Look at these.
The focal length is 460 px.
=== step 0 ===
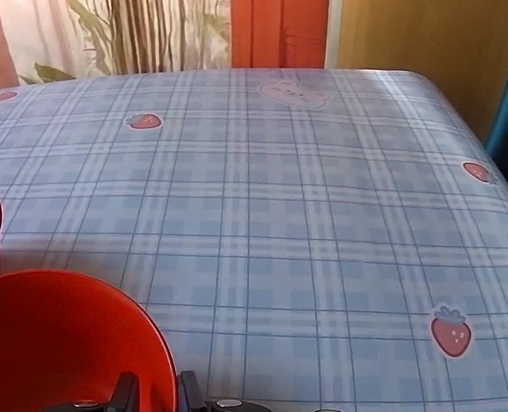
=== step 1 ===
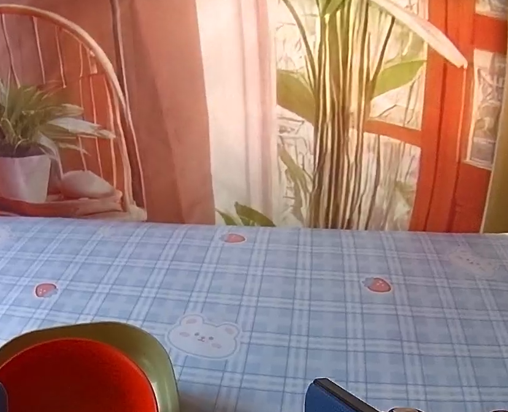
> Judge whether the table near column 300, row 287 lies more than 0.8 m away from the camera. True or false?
false
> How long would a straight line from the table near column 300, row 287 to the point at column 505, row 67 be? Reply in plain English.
Around 0.382 m.
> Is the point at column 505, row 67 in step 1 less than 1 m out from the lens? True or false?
true
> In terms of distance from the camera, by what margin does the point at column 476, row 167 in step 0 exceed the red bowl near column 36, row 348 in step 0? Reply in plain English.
Close to 0.183 m.
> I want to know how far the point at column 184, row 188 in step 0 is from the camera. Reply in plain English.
Estimated at 0.302 m.
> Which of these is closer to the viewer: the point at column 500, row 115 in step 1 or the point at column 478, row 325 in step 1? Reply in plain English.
The point at column 478, row 325 in step 1 is closer.
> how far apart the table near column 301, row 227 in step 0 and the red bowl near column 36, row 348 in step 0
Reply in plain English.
Roughly 0.170 m.
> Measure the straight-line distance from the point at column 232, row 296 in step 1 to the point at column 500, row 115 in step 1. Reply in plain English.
It's about 0.414 m.
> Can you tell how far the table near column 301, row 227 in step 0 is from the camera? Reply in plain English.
0.278 m, roughly.
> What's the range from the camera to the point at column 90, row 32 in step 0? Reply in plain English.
It's about 0.501 m away.
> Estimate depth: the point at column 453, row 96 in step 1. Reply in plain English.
Depth: 0.536 m.
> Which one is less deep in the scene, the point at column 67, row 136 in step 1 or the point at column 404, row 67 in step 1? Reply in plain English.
The closer one is the point at column 404, row 67 in step 1.
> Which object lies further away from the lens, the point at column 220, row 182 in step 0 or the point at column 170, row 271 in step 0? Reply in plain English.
I think the point at column 220, row 182 in step 0.
